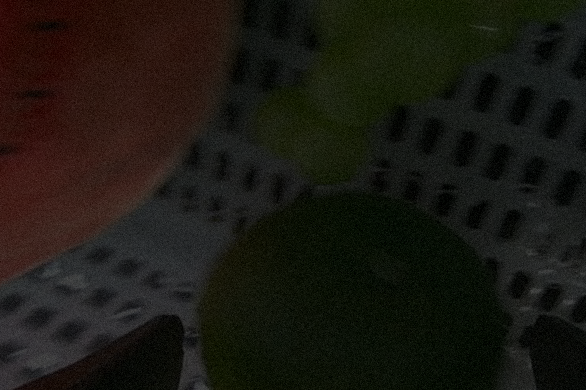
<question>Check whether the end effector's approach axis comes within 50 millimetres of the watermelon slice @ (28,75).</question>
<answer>No.</answer>
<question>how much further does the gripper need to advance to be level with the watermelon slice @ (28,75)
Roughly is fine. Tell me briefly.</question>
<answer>Around 27 millimetres to go.</answer>
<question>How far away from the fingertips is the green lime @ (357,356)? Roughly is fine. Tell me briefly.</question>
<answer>Approximately 27 millimetres.</answer>
